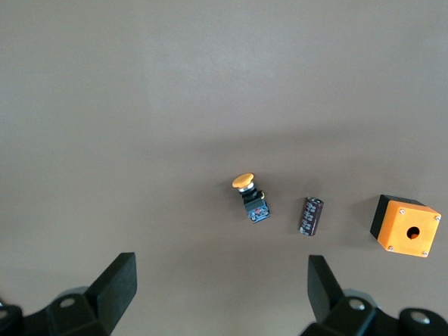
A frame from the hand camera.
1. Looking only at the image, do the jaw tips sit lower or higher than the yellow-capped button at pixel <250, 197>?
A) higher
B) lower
B
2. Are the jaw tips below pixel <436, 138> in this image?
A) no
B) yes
B
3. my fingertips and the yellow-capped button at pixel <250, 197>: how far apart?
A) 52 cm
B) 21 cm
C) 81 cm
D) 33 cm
D
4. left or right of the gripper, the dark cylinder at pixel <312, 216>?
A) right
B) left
A
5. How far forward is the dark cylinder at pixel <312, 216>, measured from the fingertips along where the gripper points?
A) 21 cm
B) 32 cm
B
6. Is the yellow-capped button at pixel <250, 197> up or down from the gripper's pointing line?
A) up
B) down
B
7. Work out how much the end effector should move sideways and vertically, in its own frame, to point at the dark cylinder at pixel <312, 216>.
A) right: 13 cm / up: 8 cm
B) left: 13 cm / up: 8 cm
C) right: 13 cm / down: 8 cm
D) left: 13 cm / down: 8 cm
C
